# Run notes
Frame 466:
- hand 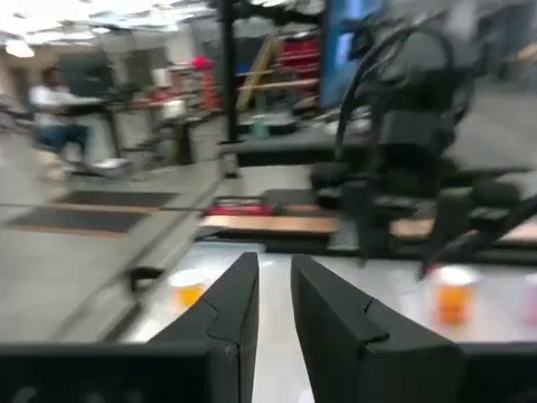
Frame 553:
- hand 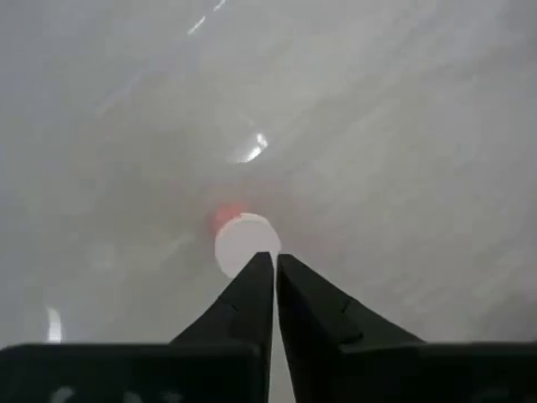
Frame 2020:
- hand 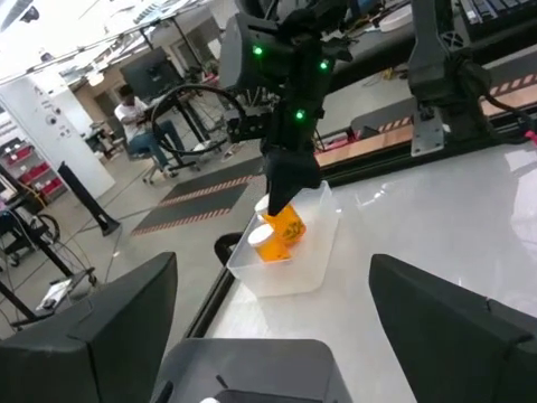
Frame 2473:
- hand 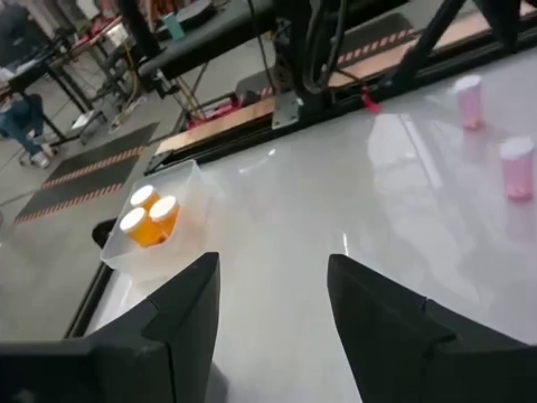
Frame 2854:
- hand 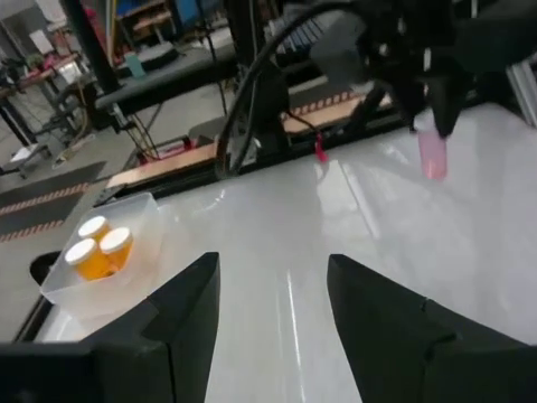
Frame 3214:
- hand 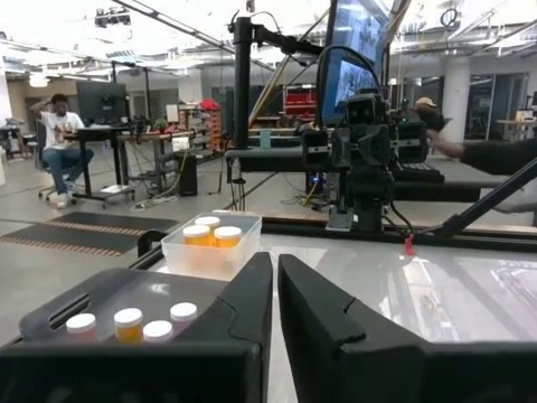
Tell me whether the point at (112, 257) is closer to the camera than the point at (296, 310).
No
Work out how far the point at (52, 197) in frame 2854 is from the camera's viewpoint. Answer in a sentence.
I'd say 3.06 meters.
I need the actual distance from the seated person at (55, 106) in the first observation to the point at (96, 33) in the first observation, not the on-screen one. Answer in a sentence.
It comes to 1.10 meters.
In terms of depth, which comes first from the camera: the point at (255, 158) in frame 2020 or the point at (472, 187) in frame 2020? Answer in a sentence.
The point at (472, 187) in frame 2020 is nearer the lens.
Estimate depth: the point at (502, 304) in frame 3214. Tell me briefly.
0.40 meters, roughly.
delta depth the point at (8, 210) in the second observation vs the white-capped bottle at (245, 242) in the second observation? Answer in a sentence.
It's 0.03 meters farther away.
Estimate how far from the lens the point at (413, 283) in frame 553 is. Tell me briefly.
Looks like 0.24 meters.
